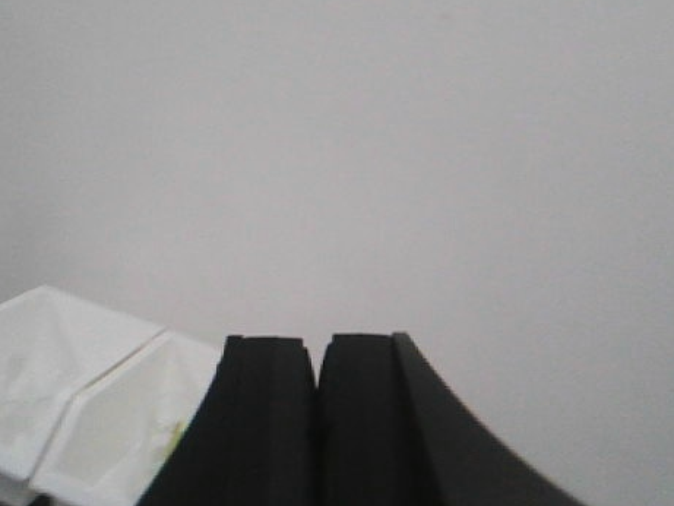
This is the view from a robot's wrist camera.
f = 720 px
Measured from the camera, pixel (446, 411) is 93 millimeters away.
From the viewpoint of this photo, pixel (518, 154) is 750 millimeters away.
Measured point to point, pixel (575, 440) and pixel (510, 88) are 380 millimeters apart.
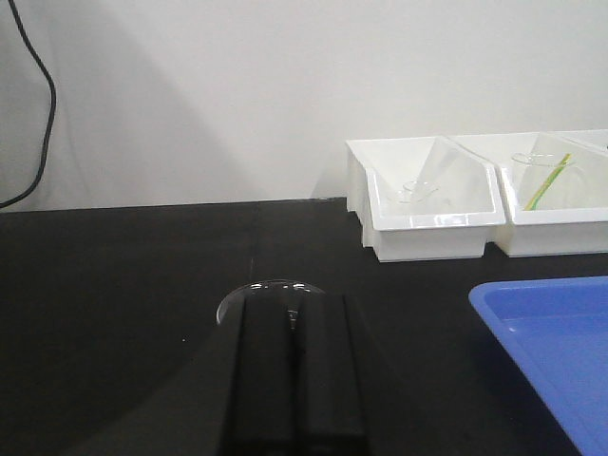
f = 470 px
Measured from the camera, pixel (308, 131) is 794 millimeters away.
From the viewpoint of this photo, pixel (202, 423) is 67 millimeters away.
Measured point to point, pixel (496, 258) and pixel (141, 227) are 512 millimeters apart.
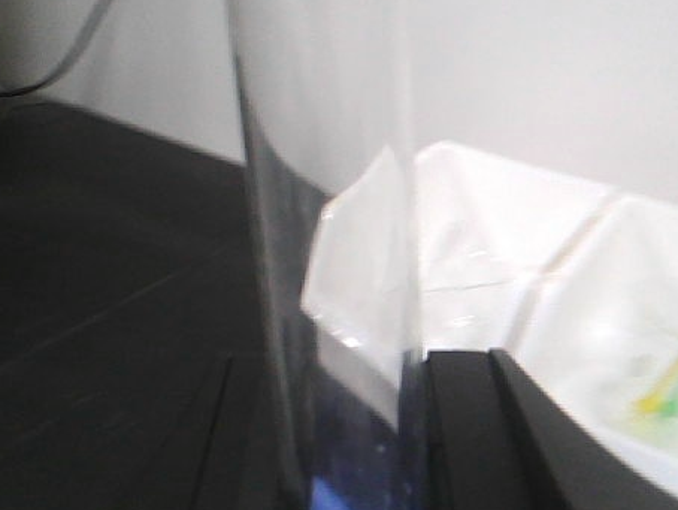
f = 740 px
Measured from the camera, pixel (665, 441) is 481 millimeters away.
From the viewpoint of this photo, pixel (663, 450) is 476 millimeters away.
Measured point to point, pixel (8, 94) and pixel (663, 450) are 892 millimeters apart.
